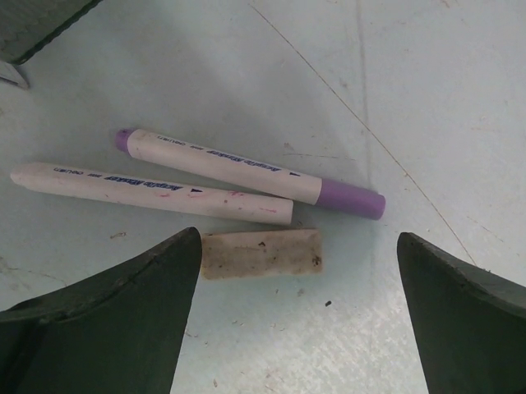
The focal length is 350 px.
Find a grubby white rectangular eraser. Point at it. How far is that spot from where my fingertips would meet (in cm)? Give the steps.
Where the fingertips would meet: at (297, 240), depth ~ 14.9 cm
Grubby white rectangular eraser: at (261, 254), depth ~ 15.6 cm
Forward = object depth - fingertip depth = 15.6 - 14.9 = 0.7 cm
Right of the fingertips ~ -1.6 cm
Down from the fingertips ~ 0.7 cm
Straight-line distance = sqrt(forward**2 + right**2 + down**2) = sqrt(0.7**2 + (-1.6)**2 + 0.7**2) = 1.9 cm
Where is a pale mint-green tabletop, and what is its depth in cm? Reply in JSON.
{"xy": [493, 123], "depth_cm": 16.9}
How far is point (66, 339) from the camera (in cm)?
6.6
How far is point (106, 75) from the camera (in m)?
0.159
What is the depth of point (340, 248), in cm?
16.9
